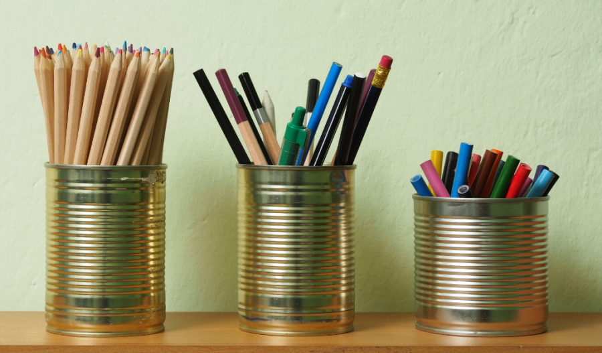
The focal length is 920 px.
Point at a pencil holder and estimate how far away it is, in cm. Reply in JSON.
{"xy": [105, 249], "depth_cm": 58.6}
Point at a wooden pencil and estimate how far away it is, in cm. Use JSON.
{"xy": [106, 111], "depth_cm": 58.4}
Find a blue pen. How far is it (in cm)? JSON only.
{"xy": [322, 102], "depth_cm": 60.8}
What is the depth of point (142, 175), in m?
0.597
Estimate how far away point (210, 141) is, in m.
0.698
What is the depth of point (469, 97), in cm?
69.7
